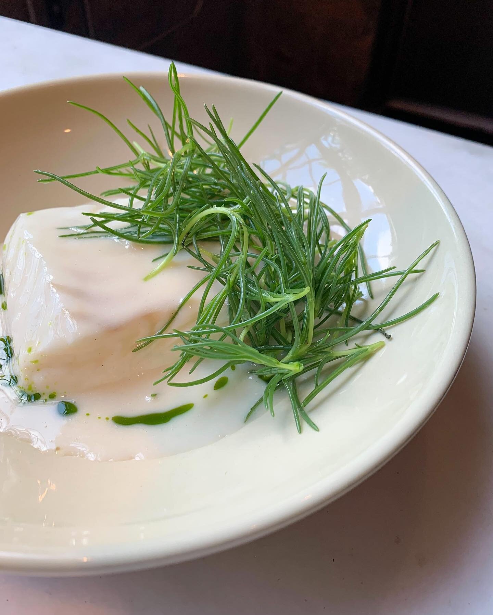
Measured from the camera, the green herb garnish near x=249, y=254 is 20.5 cm away.
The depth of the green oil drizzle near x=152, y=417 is 20.4 cm.
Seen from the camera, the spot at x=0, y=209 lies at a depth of 25.0 cm.
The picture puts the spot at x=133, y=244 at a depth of 22.2 cm.
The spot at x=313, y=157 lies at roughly 25.5 cm from the camera.
